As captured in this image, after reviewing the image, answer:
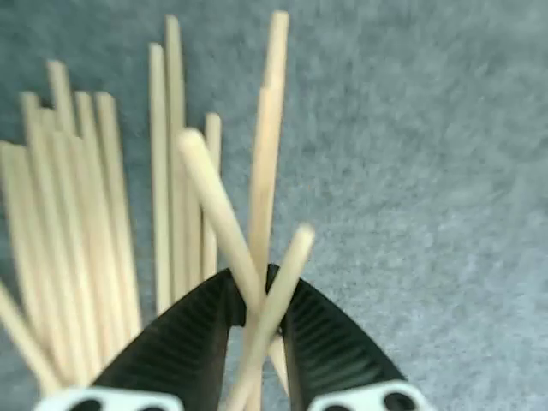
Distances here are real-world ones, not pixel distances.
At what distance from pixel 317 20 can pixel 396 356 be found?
5.80 inches

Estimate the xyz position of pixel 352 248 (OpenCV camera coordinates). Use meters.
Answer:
(0.030, 0.018, 0.165)

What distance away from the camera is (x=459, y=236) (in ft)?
0.558

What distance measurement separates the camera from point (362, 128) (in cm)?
15.8

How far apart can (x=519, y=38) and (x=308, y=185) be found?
0.350ft

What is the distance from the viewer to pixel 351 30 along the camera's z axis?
152 mm

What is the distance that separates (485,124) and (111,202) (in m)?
0.156

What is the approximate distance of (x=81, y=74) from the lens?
143 millimetres

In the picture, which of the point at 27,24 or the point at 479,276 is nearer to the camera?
the point at 27,24

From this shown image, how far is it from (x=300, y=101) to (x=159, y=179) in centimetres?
6.3

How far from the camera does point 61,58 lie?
142 mm

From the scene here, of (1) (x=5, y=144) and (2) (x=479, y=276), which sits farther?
(2) (x=479, y=276)

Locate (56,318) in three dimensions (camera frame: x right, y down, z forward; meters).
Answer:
(-0.089, 0.044, 0.151)

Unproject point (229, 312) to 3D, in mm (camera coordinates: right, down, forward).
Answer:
(-15, 31, 113)

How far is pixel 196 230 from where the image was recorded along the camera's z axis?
0.153m

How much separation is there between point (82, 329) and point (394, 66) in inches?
6.38

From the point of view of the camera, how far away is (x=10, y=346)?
0.513 ft

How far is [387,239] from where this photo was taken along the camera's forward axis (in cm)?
16.6

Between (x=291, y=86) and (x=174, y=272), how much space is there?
88 millimetres

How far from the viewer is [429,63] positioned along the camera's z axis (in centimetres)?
15.7

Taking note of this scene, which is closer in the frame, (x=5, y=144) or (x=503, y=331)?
(x=5, y=144)
